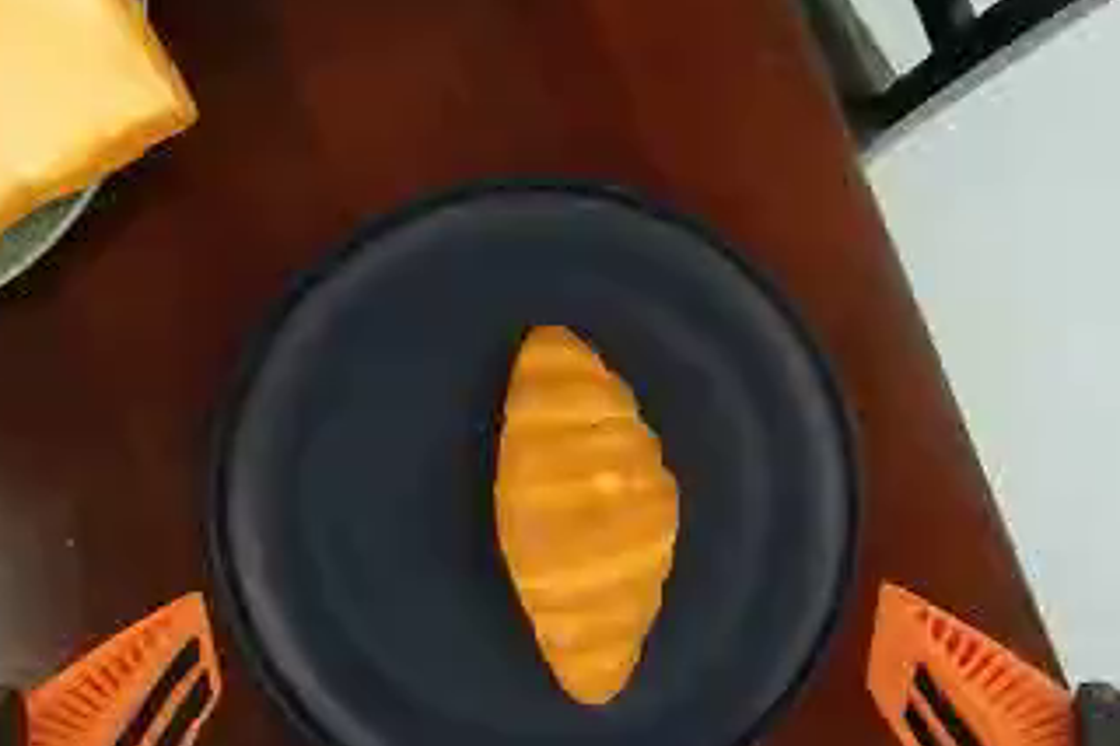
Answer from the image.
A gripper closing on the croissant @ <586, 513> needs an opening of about 7 cm.
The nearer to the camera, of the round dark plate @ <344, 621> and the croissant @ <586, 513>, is the croissant.
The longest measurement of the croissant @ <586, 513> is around 14 cm.
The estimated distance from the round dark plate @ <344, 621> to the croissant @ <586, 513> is 12 cm.
